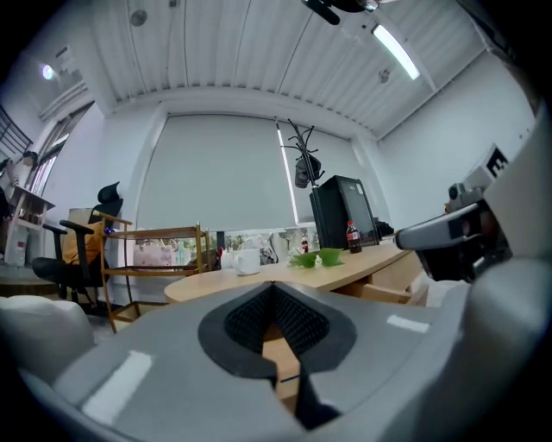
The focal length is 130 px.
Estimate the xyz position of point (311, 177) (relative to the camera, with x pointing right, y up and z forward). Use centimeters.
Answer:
(31.3, 36.3, 106.5)

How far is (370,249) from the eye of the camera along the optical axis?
0.57 metres

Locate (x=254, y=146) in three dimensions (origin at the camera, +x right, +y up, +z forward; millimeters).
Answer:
(-278, 1002, 1630)

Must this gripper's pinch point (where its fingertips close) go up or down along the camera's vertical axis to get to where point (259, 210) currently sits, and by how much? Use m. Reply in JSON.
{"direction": "up", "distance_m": 0.157}

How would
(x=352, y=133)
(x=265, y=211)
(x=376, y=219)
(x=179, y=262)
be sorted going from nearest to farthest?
(x=179, y=262) < (x=265, y=211) < (x=376, y=219) < (x=352, y=133)

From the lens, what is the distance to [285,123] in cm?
197.6

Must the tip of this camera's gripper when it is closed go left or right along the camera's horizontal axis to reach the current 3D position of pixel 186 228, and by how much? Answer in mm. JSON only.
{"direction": "left", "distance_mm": 458}

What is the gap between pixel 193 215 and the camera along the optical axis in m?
1.18

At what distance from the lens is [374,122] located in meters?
2.26

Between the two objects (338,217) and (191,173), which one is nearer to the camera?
(338,217)

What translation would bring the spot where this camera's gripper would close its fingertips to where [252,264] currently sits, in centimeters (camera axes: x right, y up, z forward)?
(-9.0, -10.6, 33.5)

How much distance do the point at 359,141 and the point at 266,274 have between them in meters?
3.24

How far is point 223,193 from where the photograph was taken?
4.382 ft

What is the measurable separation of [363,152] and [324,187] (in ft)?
6.90

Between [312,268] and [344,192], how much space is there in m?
0.86

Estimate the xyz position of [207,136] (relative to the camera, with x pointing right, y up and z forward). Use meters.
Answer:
(-0.906, 1.110, 1.457)

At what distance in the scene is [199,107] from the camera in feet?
4.80

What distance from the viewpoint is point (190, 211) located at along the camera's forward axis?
1176 mm

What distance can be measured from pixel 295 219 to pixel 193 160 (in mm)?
1407

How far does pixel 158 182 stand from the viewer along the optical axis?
1.12 meters

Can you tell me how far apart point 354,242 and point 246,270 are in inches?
20.66

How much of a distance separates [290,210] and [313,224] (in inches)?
14.66

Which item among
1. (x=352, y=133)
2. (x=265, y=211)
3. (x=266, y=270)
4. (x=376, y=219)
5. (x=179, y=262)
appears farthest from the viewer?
(x=352, y=133)

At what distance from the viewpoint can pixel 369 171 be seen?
2.19m

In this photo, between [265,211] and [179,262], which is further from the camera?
[265,211]

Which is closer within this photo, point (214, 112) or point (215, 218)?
point (215, 218)

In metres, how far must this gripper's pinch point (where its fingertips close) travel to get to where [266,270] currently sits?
0.41
